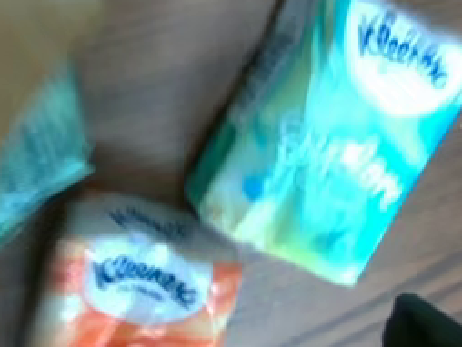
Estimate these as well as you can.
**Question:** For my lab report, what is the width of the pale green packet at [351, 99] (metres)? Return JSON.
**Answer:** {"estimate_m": 0.051}

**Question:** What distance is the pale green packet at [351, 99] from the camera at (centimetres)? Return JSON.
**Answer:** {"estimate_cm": 14.6}

